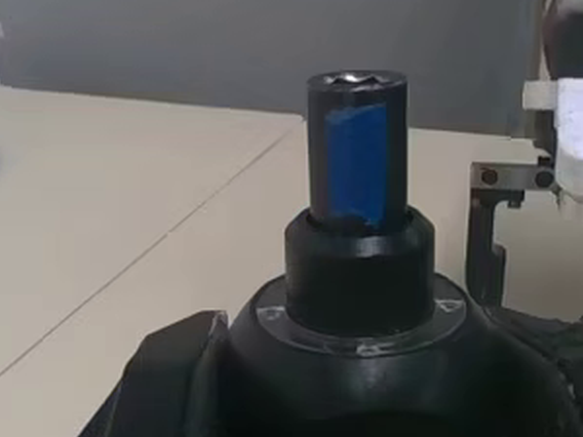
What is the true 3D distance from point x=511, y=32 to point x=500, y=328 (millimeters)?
656 mm

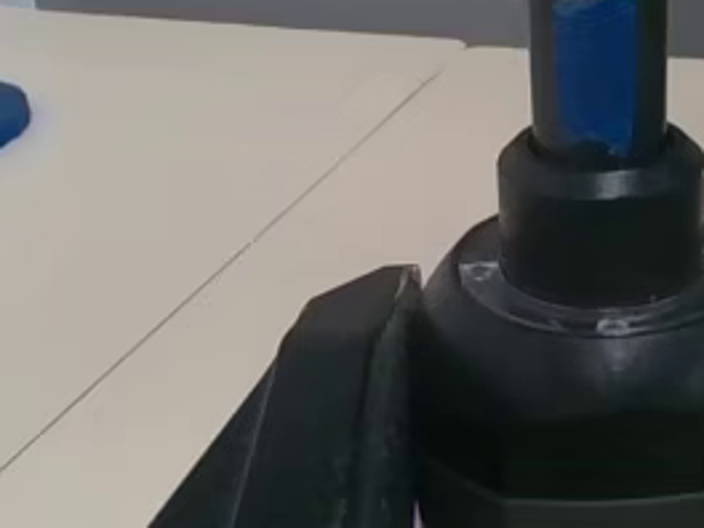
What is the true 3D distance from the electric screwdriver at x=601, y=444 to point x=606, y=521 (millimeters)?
6 mm

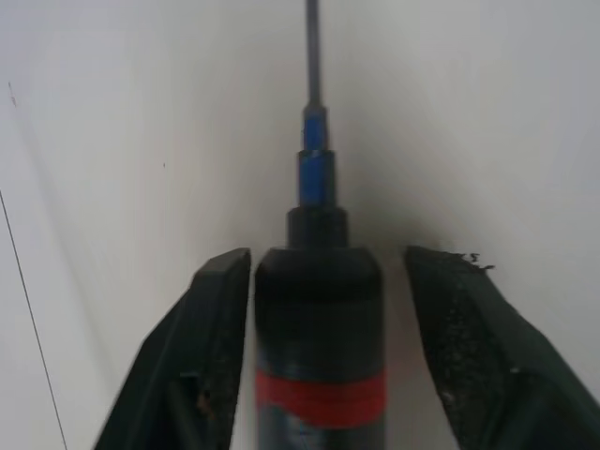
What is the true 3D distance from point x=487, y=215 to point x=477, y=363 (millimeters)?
47 mm

